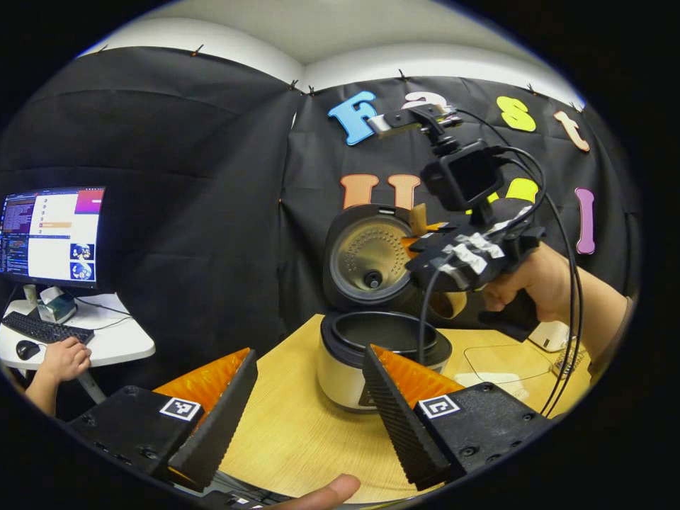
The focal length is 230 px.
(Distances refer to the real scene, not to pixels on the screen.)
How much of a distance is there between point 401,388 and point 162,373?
38.36 inches

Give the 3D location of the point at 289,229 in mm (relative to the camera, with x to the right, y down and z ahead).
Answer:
(-213, -122, 928)

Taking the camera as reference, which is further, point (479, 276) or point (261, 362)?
point (261, 362)

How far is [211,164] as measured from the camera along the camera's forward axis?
2.268ft

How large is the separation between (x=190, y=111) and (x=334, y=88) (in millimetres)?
766

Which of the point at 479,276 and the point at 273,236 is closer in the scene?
the point at 479,276

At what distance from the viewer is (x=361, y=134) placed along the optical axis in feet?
2.833

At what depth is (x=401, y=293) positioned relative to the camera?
47.3 cm

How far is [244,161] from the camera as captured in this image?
0.794 m

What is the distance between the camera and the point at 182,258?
0.657 meters

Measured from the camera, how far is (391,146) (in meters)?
0.817

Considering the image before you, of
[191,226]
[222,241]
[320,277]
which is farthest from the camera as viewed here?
[320,277]

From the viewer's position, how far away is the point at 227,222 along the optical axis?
77.2 cm

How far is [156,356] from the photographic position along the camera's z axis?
1.815 feet

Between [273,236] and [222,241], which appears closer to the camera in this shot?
[222,241]

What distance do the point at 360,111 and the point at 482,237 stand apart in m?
1.003

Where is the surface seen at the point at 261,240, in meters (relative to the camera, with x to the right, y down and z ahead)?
(-0.321, -0.069, 0.884)

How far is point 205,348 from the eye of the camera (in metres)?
0.703

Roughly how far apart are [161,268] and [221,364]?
742 millimetres

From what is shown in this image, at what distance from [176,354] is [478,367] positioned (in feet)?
3.295

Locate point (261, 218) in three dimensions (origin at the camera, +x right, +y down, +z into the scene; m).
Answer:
(-0.323, -0.173, 0.875)

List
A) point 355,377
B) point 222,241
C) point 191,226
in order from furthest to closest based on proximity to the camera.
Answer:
point 222,241
point 191,226
point 355,377

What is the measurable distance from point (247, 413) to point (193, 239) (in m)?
0.682
